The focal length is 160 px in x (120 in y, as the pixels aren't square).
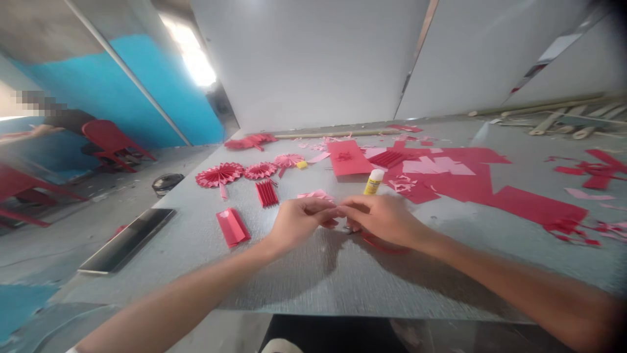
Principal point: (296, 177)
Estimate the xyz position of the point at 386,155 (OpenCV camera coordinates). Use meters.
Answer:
(0.291, -0.092, 0.502)

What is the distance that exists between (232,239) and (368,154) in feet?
1.627

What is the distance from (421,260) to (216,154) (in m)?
0.757

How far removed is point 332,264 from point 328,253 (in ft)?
0.063

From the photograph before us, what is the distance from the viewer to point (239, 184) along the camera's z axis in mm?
463

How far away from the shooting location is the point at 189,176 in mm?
536

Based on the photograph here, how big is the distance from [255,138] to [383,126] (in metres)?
0.618

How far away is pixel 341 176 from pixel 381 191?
109mm

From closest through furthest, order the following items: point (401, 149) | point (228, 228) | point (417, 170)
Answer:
point (228, 228) < point (417, 170) < point (401, 149)

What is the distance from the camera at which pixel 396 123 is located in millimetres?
773

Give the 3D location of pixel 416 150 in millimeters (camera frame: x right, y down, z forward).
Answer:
(403, -116, 520)

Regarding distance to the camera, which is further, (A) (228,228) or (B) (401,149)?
(B) (401,149)

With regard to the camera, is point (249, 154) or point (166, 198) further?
point (249, 154)

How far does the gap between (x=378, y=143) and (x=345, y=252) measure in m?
0.534

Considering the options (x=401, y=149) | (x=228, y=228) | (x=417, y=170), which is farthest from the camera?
(x=401, y=149)

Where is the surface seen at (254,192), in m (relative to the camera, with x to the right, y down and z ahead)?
(-0.113, 0.056, 0.423)

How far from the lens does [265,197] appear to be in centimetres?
37.6

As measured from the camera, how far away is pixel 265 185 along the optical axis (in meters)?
0.424

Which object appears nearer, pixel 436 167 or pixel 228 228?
pixel 228 228

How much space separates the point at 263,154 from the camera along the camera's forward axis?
0.610m

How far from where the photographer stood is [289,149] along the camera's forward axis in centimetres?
63.0

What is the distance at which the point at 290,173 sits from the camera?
484mm

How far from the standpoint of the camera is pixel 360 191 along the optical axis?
15.03 inches
